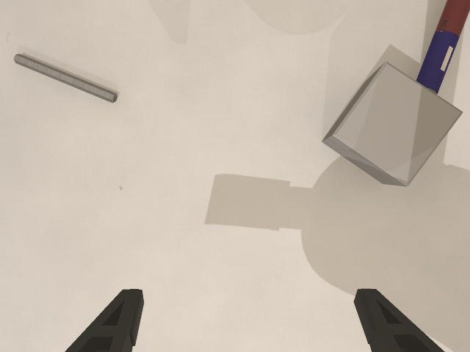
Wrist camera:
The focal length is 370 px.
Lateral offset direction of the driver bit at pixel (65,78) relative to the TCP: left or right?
left
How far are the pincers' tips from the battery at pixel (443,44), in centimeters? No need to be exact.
~14 centimeters
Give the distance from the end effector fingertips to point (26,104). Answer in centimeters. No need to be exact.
~16 centimeters
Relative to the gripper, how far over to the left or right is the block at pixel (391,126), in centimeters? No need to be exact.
right 6 centimeters
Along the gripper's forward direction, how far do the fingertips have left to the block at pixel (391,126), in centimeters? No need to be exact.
~5 centimeters
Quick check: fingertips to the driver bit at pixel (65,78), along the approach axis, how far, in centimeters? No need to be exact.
~11 centimeters
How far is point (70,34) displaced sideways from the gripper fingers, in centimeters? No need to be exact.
left 9 centimeters
